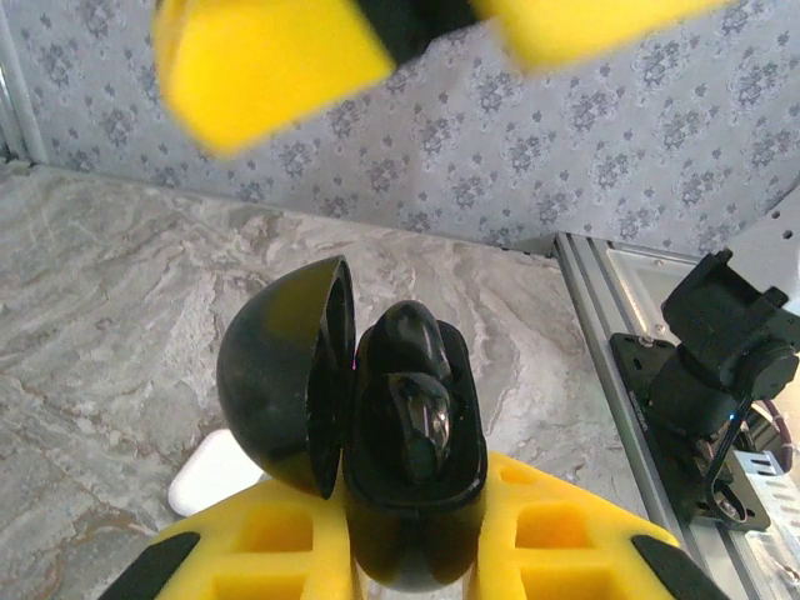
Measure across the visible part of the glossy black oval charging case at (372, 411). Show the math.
Real size ≈ 4.5 cm
Opposite edges: (255, 295), (481, 519)
Size in pixels = sqrt((481 - 255)^2 + (519 - 295)^2) = 318 px
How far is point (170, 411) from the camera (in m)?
0.349
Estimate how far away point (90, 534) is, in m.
0.277
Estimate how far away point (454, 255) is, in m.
0.582
